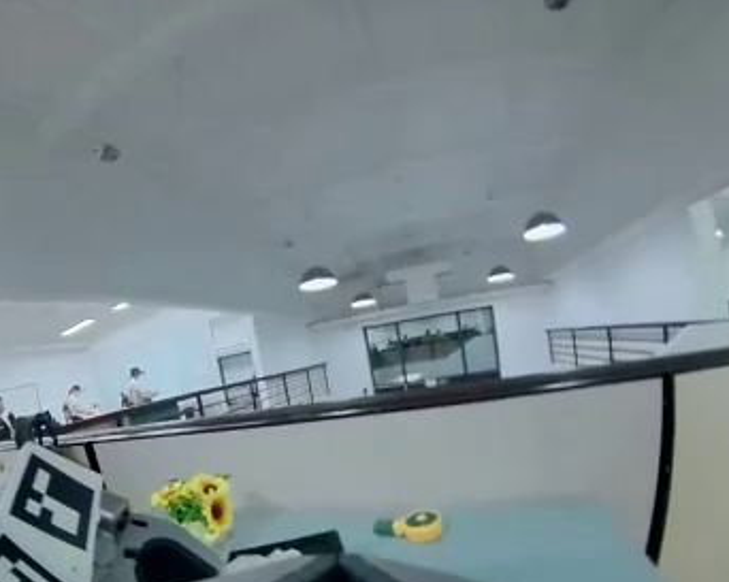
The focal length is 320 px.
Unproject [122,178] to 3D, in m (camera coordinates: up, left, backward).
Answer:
(1.385, 2.541, -3.057)

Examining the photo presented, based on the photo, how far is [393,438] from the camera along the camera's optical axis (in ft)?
2.25

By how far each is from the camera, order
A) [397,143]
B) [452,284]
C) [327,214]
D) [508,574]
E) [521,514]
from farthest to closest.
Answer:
[452,284]
[327,214]
[397,143]
[521,514]
[508,574]

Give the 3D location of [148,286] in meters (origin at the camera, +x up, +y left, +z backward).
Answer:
(0.189, 2.694, -3.640)

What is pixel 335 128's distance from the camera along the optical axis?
3511 millimetres

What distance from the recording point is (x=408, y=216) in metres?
5.53

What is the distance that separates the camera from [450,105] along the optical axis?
3.43 metres

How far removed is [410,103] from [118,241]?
353.1 cm

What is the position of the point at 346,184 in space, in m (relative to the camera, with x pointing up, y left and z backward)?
(1.445, 0.231, -4.460)

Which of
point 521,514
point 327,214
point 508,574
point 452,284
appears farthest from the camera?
point 452,284

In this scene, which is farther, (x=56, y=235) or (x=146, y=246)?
(x=146, y=246)

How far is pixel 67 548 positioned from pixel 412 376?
749.4 cm

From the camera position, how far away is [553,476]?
0.60m

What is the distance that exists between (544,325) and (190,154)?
23.935 ft

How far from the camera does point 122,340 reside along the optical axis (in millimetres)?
6127

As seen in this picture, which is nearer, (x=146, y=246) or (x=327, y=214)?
(x=146, y=246)

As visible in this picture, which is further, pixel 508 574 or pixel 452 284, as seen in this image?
pixel 452 284

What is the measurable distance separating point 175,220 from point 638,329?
6663mm

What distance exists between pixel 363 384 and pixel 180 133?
20.048ft

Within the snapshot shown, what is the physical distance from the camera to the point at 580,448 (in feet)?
1.97

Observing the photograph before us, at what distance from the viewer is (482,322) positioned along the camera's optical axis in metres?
7.21

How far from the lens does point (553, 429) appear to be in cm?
62.1

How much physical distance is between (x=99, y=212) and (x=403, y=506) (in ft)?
13.76
